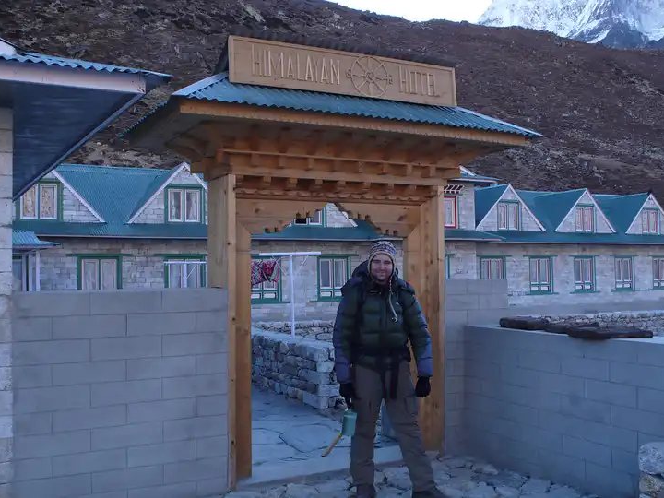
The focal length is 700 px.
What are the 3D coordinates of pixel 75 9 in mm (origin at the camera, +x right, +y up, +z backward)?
(-24039, 22396, -64618)

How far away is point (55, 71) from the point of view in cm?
492

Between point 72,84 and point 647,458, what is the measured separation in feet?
15.6

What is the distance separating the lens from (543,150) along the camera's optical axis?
208ft

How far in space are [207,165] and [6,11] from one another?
63642 millimetres

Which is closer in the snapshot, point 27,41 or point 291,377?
point 291,377

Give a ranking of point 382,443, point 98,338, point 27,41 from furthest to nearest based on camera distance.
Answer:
1. point 27,41
2. point 382,443
3. point 98,338

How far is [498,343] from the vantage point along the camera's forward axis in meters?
7.01

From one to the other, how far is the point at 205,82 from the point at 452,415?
4.16 meters

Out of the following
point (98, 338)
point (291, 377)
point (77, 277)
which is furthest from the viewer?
point (77, 277)

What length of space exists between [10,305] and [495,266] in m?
23.4

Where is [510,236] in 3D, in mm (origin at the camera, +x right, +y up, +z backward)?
(6788, 474, -26901)

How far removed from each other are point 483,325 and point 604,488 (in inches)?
82.7

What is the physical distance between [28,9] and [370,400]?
218ft

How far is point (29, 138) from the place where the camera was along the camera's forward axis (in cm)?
689

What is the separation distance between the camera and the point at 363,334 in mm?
5638

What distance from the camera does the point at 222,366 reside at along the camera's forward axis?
605 centimetres

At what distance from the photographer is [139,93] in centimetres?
516

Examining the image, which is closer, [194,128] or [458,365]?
[194,128]

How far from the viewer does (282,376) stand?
36.6 feet

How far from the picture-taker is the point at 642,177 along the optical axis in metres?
59.0

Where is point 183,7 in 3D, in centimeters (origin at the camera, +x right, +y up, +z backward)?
(-1528, 2487, -7162)

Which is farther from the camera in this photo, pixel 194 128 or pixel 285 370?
pixel 285 370
